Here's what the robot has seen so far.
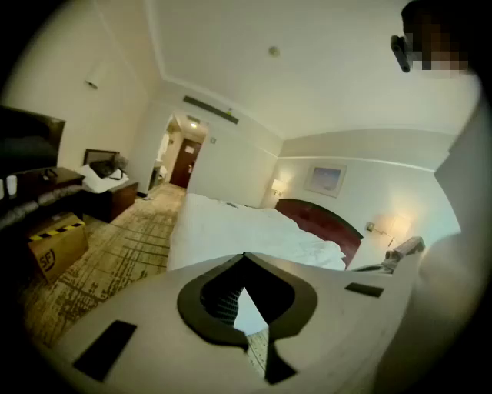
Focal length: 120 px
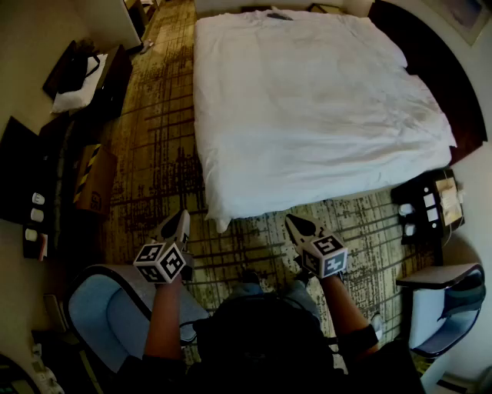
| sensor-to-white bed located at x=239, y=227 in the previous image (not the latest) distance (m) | 1.33 |
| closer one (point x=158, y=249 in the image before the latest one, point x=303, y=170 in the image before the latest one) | point x=158, y=249 in the image before the latest one |
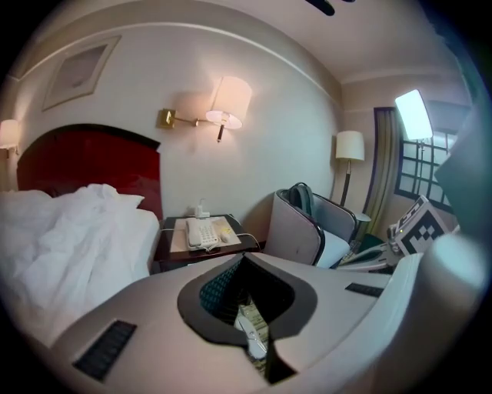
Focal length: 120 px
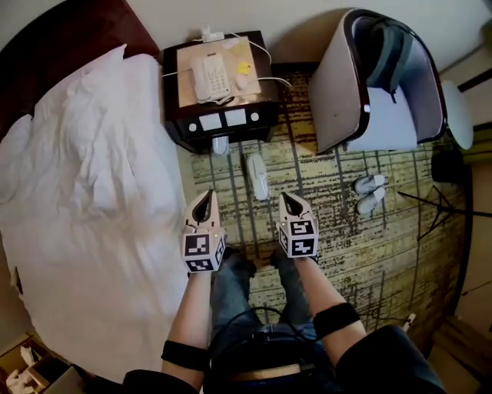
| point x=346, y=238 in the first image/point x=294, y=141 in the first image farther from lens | point x=294, y=141 in the first image |
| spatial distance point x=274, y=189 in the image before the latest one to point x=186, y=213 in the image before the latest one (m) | 0.84 |
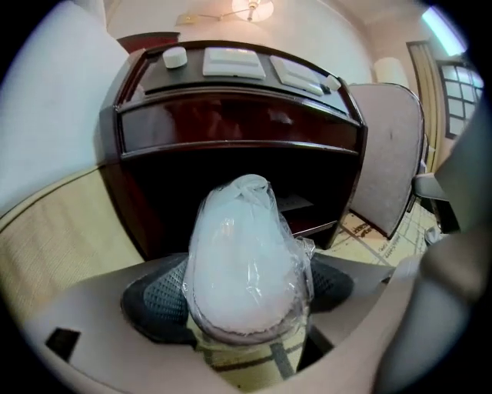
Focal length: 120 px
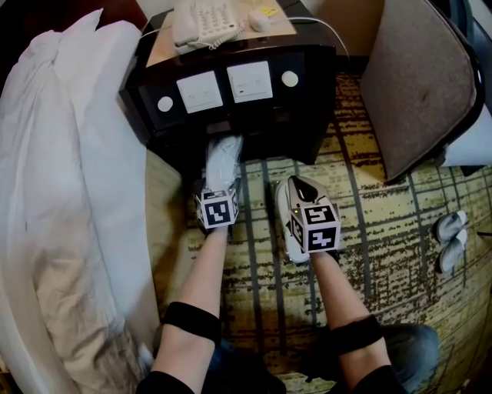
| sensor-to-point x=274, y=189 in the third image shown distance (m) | 1.14 |
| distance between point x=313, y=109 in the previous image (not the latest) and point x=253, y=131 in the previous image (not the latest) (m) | 0.11 |
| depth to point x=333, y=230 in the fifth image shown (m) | 0.29 |
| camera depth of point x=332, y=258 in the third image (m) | 0.69 |
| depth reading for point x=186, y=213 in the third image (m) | 0.84 |
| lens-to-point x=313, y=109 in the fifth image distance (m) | 0.14 |
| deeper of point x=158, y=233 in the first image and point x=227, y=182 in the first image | point x=227, y=182 in the first image |
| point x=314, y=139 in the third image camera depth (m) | 1.25 |
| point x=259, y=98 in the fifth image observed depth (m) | 0.12 |
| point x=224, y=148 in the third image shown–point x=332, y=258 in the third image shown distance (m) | 1.17 |
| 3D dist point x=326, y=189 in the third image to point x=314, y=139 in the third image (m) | 0.85 |
